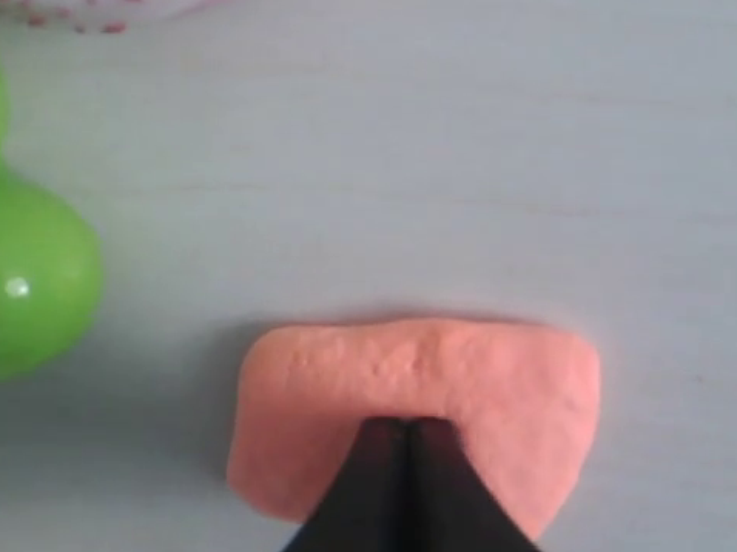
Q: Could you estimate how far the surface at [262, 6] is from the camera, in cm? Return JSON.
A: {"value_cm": 11.4}
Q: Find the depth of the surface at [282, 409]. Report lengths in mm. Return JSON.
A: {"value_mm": 121}
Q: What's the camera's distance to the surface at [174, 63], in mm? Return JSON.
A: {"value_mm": 119}
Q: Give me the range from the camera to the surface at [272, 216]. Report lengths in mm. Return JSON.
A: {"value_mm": 124}
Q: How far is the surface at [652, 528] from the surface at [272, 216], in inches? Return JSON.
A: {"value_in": 3.4}
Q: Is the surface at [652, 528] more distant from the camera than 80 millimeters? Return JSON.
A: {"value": true}
